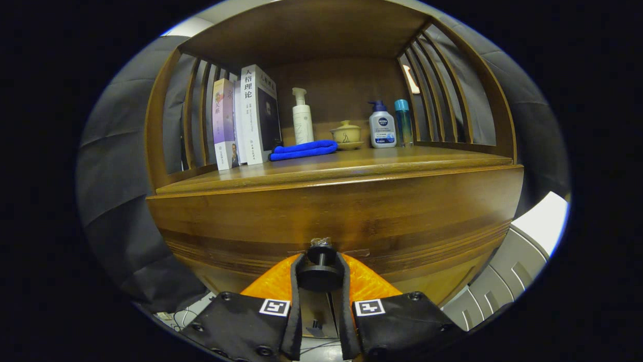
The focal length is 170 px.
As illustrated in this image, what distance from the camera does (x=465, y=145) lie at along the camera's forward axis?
0.222 meters

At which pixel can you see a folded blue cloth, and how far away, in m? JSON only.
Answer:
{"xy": [303, 150], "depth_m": 0.341}

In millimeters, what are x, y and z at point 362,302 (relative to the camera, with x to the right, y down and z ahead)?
(20, 69, 62)

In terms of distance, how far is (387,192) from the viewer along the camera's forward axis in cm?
13.4

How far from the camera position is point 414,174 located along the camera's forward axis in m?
0.133

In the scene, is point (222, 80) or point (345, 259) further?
point (222, 80)

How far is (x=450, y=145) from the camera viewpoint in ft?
0.896

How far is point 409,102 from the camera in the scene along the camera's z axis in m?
0.416

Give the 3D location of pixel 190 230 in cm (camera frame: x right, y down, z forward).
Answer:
(-17.1, 7.0, 16.3)

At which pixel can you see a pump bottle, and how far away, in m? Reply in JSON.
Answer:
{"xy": [302, 118], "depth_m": 0.377}

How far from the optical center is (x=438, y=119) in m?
0.296

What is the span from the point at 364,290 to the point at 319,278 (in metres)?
0.038

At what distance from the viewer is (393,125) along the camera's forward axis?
1.230ft

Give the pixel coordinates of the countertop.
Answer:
(382, 160)

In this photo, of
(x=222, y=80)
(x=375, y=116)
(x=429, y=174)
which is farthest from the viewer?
(x=375, y=116)

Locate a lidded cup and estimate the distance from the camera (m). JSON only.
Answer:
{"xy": [346, 133], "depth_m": 0.388}

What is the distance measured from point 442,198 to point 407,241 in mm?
58

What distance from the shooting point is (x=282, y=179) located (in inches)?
5.83

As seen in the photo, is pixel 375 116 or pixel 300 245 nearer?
pixel 300 245

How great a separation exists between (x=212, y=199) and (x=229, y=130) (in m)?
0.238

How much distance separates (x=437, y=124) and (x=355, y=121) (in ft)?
0.776
